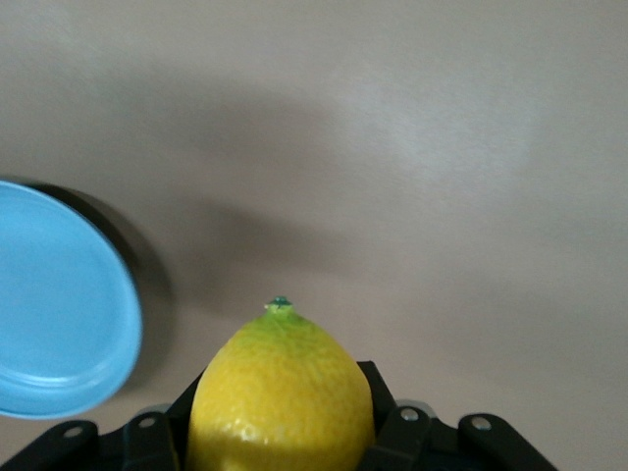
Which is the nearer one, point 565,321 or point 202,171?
point 202,171

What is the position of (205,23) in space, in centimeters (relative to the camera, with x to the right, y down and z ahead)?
(-7.3, -14.1, 24.7)

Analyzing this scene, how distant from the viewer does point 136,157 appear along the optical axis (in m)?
0.273

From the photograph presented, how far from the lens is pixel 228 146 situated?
26.9 cm

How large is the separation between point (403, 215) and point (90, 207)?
23.4 cm

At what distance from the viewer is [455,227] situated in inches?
10.96

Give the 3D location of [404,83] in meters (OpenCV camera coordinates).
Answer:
(0.059, -0.102, 0.253)

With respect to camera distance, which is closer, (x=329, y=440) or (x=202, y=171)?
(x=329, y=440)

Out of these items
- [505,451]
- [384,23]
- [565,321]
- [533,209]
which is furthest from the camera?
[565,321]

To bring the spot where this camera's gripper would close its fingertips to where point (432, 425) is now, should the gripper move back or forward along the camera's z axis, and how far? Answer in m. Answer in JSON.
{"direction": "back", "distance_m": 0.050}

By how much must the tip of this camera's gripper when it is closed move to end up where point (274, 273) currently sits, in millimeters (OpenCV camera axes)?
(-22, -32, 130)

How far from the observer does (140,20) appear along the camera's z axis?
0.814ft

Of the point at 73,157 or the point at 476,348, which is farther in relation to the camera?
the point at 476,348

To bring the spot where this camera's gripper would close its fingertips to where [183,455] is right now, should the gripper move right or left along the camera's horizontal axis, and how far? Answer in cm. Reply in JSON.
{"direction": "left", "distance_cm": 2.0}

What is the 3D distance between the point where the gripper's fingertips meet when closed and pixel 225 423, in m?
0.070

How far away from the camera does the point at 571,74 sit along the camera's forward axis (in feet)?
0.810

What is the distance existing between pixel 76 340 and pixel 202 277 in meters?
0.119

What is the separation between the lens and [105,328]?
302 mm

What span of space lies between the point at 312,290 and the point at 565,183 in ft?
0.652

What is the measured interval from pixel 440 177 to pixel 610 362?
211 millimetres

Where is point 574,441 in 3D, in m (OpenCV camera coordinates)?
(0.223, 0.177, 0.326)

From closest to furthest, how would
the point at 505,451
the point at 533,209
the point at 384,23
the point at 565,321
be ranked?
1. the point at 505,451
2. the point at 384,23
3. the point at 533,209
4. the point at 565,321

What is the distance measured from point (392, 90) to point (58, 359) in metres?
0.337

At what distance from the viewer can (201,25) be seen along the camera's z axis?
9.75 inches

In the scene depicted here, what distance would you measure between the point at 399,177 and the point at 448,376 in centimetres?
17.1

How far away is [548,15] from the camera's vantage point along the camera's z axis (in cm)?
23.8

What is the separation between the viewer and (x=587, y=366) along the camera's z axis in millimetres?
305
